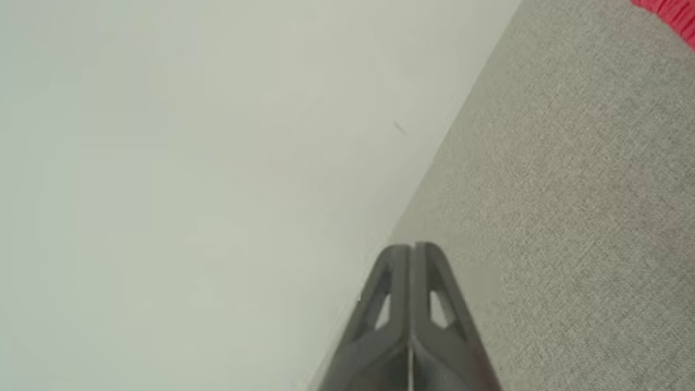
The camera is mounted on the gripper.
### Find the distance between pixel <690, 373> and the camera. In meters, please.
About 0.153 m.

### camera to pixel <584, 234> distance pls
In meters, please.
It's 0.226 m away.

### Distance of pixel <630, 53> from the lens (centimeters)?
Looks like 24.3 cm.

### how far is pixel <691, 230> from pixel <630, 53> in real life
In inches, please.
Approximately 4.3 in.

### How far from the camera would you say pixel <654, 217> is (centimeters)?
Depth: 19.0 cm.

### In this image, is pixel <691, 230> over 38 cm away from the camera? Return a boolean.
False

